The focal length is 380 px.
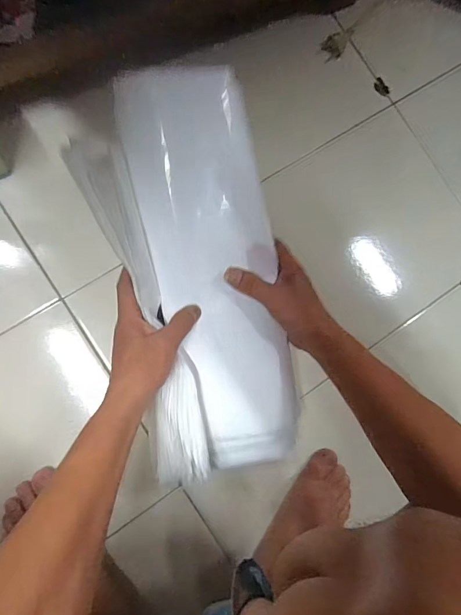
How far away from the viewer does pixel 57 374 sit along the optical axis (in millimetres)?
555

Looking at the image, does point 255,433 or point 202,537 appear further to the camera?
point 202,537

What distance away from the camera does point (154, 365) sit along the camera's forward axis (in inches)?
14.47

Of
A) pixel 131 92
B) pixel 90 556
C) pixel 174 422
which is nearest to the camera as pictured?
pixel 90 556

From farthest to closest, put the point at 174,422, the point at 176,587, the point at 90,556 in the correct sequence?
the point at 176,587 > the point at 174,422 > the point at 90,556

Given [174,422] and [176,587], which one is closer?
[174,422]

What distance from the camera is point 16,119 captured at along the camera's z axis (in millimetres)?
515

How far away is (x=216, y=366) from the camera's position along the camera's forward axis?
431mm

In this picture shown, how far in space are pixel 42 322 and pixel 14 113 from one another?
0.285 m

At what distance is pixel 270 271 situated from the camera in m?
0.413

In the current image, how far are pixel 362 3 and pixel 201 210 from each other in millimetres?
508

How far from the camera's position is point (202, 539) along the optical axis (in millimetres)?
512

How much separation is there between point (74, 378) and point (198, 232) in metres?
0.314

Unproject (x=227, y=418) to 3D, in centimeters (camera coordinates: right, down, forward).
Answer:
(-0.4, 13.0, 44.6)

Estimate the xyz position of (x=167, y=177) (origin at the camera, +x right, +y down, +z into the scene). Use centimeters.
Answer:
(-6.4, -13.2, 38.6)

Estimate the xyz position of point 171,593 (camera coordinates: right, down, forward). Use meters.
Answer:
(-0.077, 0.375, 0.499)

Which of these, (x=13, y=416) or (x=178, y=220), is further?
(x=13, y=416)

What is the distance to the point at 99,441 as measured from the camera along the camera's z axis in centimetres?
32.1

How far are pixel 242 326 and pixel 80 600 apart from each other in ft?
0.875

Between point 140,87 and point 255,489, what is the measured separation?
1.626 ft

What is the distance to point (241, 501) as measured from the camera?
516 mm

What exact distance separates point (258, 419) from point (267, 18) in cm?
63.6

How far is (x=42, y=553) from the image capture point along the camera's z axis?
263 millimetres
